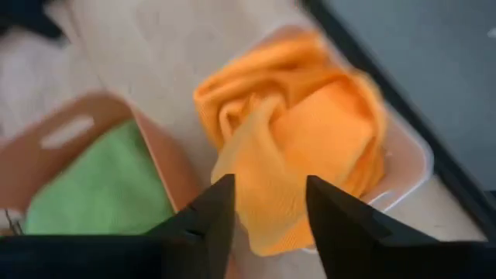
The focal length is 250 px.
If the green towel at pixel [104, 198] were pushed to the left in the image, would it end up nearer the photo's centre? No
Which way should the gripper drift, left or right, to bump into the green towel at pixel [104, 198]? Left
